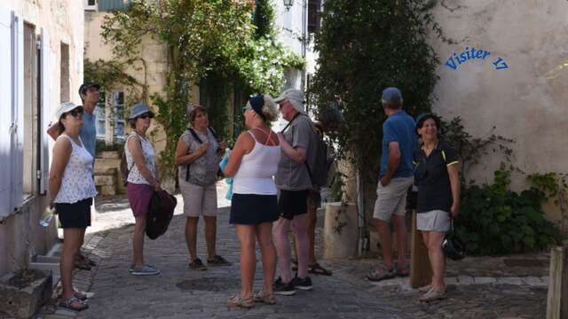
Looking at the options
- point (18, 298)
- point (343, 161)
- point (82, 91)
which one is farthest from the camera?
point (343, 161)

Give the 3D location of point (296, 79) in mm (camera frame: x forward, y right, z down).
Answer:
(24562, 383, -2391)

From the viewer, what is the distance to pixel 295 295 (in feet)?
23.7

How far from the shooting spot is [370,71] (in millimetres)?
9039

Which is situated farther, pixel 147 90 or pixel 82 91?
pixel 147 90

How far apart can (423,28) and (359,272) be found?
2829mm

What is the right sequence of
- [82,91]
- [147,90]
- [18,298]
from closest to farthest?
[18,298] < [82,91] < [147,90]

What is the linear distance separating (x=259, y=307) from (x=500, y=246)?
133 inches

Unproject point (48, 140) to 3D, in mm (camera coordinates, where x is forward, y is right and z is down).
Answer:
(9391, -2681, -217)

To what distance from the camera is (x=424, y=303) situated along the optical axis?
7000 millimetres

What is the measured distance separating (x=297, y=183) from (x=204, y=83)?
11.4 m

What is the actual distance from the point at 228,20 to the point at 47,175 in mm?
7671

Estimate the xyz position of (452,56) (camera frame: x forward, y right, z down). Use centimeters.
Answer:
(923, 188, -116)

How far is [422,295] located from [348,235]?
2.05 m

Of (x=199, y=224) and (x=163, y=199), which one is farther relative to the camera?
(x=199, y=224)

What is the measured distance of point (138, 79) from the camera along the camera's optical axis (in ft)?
54.3

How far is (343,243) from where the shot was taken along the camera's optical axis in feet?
30.3

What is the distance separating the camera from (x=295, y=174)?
734 cm

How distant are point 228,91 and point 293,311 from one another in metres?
12.9

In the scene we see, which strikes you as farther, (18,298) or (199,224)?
(199,224)

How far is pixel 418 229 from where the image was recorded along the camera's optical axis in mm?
7094

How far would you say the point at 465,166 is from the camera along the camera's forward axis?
9.25 meters

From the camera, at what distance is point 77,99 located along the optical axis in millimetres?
11398
